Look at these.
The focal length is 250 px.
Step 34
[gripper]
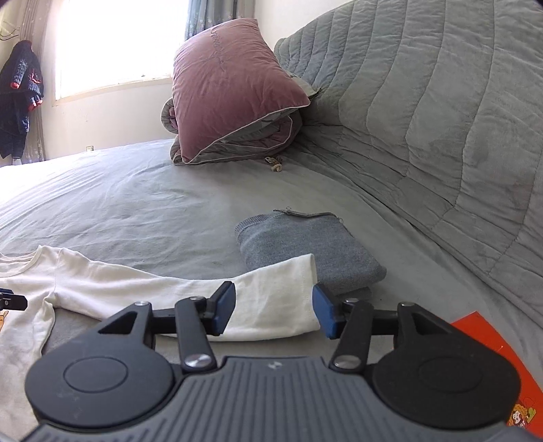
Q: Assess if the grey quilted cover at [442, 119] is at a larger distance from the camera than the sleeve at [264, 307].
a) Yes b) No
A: a) Yes
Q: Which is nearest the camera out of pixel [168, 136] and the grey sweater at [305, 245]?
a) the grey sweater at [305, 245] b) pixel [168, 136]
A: a) the grey sweater at [305, 245]
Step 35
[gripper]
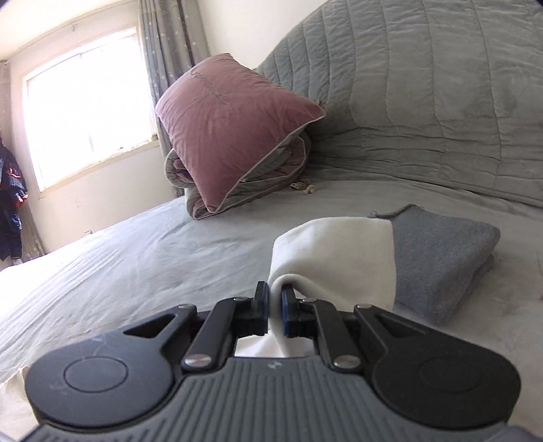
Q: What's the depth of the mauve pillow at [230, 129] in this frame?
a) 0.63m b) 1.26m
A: a) 0.63m
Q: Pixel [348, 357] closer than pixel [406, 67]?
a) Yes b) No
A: a) Yes
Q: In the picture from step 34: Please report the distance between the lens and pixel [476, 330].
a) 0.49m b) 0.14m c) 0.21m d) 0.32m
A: c) 0.21m
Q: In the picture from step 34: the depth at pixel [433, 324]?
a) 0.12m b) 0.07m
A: b) 0.07m
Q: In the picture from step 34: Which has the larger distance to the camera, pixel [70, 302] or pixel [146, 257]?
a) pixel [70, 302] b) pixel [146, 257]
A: b) pixel [146, 257]
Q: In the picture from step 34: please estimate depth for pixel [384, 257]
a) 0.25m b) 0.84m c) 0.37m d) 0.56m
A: c) 0.37m
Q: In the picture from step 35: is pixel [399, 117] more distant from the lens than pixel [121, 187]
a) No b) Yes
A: a) No
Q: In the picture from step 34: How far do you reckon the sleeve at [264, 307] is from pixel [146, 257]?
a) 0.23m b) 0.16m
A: a) 0.23m
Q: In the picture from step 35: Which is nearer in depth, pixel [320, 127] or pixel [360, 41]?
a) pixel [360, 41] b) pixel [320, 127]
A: a) pixel [360, 41]
